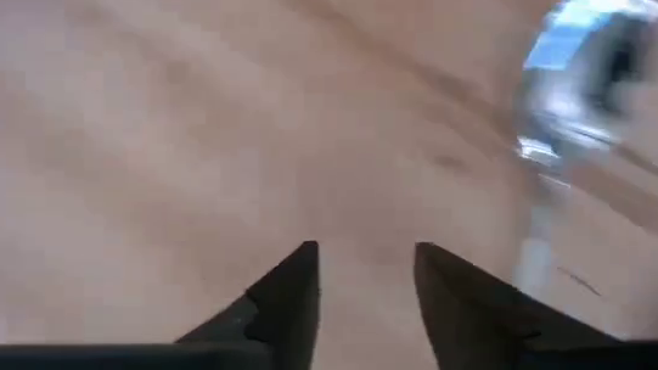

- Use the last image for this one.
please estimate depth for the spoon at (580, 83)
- about 14.2 cm
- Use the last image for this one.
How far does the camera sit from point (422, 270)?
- about 9.9 cm
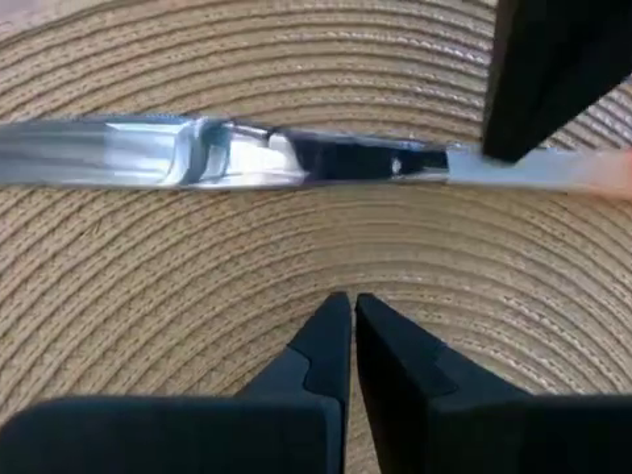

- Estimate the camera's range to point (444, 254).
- about 12.8 cm
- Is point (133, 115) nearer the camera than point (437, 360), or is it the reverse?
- point (437, 360)
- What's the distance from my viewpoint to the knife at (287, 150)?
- about 11.8 cm
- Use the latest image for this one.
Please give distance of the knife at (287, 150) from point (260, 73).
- about 2.8 cm
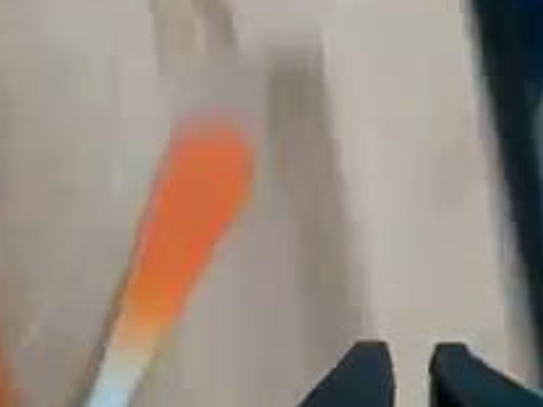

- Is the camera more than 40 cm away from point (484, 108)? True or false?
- false
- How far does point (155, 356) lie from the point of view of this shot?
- about 19.6 cm
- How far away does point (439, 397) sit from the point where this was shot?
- about 9.3 cm
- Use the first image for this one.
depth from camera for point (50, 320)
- about 16.3 cm
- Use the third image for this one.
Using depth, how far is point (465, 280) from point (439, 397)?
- about 14.5 cm
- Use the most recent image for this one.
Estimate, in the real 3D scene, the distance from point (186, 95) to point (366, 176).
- about 5.2 cm
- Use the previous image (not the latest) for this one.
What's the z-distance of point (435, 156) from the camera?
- about 12.7 cm
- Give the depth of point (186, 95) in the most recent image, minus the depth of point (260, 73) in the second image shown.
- 7.7 cm
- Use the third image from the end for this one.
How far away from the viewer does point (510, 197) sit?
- about 15.8 cm
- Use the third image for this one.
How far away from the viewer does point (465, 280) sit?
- about 23.4 cm
